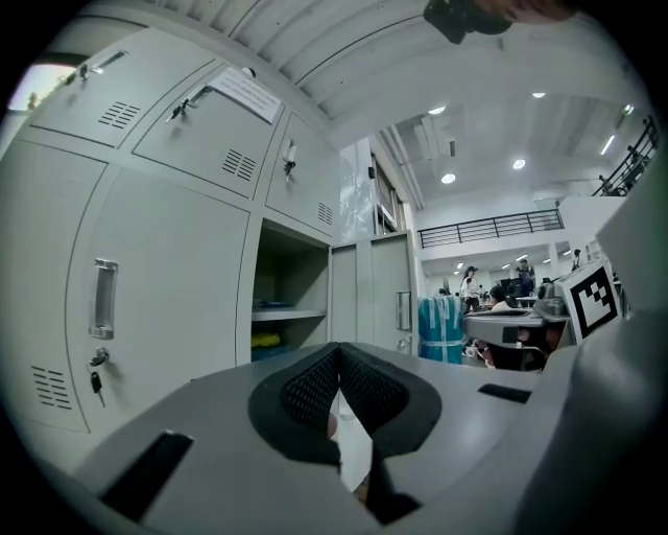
(1) I want to know how far the surface at (341, 158) is from the camera. Tell me briefly.
Solution: 0.652 m or so.
(2) closest to cam between the surface at (359, 397) and the surface at (261, 192)? Answer in a sentence.
Solution: The surface at (359, 397) sits closer.
(3) distance camera the surface at (462, 237)
Tell me briefly.
Solution: Depth: 5.126 m.
(4) distance from camera to the surface at (355, 214)? Tell me briefly.
Solution: Estimated at 0.753 m.
